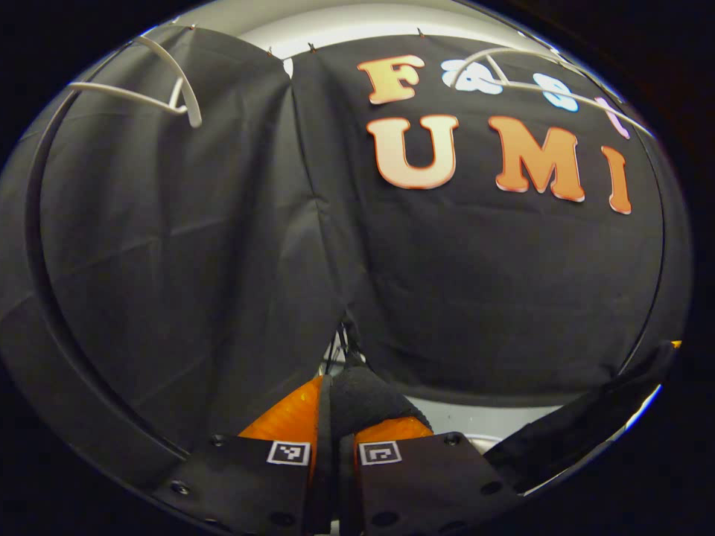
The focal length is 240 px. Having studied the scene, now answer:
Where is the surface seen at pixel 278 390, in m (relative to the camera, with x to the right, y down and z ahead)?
(-0.301, 0.555, 0.793)

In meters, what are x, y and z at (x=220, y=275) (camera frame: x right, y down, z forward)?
(-0.380, 0.024, 0.583)

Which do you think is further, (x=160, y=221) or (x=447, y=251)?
(x=447, y=251)

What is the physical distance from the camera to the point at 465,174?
2.239ft

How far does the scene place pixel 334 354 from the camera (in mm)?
1022

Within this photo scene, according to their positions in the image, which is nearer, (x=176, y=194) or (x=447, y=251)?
(x=176, y=194)

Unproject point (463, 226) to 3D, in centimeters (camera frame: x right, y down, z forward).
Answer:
(37.0, -16.2, 75.8)

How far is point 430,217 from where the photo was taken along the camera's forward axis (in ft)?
2.583

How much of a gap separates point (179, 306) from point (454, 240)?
34.47 inches

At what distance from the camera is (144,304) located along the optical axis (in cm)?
37.0

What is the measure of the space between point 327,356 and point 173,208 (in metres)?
0.909

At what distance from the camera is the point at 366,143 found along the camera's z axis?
30.17 inches

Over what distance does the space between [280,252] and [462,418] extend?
117.6 centimetres

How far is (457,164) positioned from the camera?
67.6 centimetres

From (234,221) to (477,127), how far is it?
2.777 feet

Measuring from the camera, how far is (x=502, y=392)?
852mm

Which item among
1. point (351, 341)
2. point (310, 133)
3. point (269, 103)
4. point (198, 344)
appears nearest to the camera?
point (198, 344)

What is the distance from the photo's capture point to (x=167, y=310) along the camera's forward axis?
42.8 centimetres

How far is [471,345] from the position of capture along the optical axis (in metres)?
0.883

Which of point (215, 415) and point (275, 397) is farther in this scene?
point (275, 397)

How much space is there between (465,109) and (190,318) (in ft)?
3.604

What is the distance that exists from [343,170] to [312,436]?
940mm

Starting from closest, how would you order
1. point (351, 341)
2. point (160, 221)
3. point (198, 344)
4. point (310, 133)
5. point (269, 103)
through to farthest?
point (160, 221) → point (198, 344) → point (269, 103) → point (310, 133) → point (351, 341)
